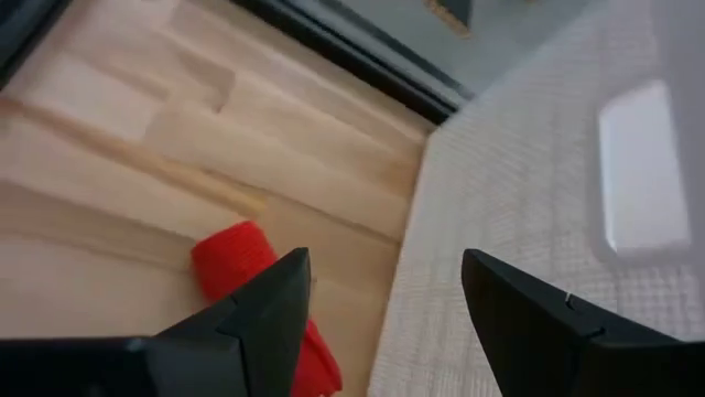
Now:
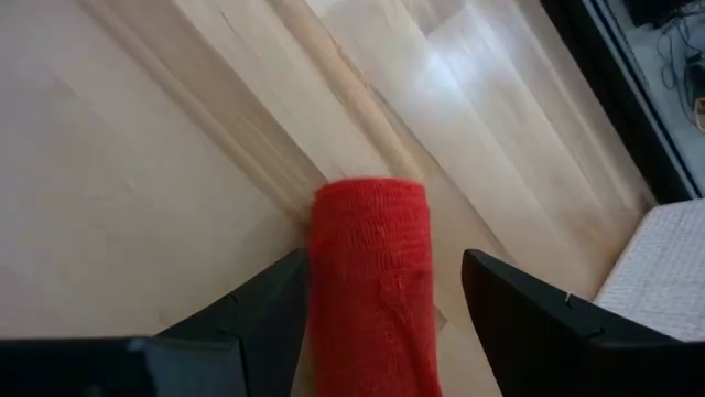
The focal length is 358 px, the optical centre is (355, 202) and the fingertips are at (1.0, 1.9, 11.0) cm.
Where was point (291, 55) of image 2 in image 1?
[133, 178]
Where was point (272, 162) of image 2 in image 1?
[153, 247]
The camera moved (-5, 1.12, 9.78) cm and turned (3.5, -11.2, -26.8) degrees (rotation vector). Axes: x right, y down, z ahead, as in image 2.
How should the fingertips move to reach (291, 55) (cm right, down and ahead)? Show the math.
Match in image 1: (133, 178)
Lens distortion: small
Corrected for the turn = (133, 178) rotated by (-3.5, 11.2, 26.8) degrees = (245, 127)
Shift in y = 127 − 55 = 72 px
Pixels from centre = 127 − 202 = -75 px
Depth = (focal length × move down − pixels from centre × move ahead) / shift = (358 × 1.12 − (-75) × 9.78) / 72 = (400.96 − (-733.5)) / 72 = 1134.46 / 72 = 15.8 cm
Right of the camera = (x − centre x) × depth / focal length = (291 − 355) × 15.8 / 358 = -2.8 cm
Down from the camera = (y − centre y) × depth / focal length = (55 − 202) × 15.8 / 358 = -6.5 cm
From the fingertips = (right, down, depth) − fingertips = (-2.8, -6.5, 15.8) − (1.0, 1.9, 11.0) = (-3.8, -8.4, 4.8) cm
Between the fingers? no
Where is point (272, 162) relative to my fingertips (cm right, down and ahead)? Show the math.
Match in image 1: (153, 247)
Lens distortion: small
Corrected for the turn = (153, 247) rotated by (-3.5, 11.2, 26.8) degrees = (231, 191)
Shift in x = 231 − 272 = -41 px
Pixels from centre = 231 − 355 = -124 px
Depth = (focal length × move right − pixels from centre × move ahead) / shift = (358 × (-5) − (-124) × 9.78) / (-41) = (-1790 − (-1212.72)) / (-41) = -577.28 / (-41) = 14.1 cm
Right of the camera = (x − centre x) × depth / focal length = (272 − 355) × 14.1 / 358 = -3.3 cm
Down from the camera = (y − centre y) × depth / focal length = (162 − 202) × 14.1 / 358 = -1.6 cm
From the fingertips = (right, down, depth) − fingertips = (-3.3, -1.6, 14.1) − (1.0, 1.9, 11.0) = (-4.3, -3.5, 3.1) cm
Between the fingers? no
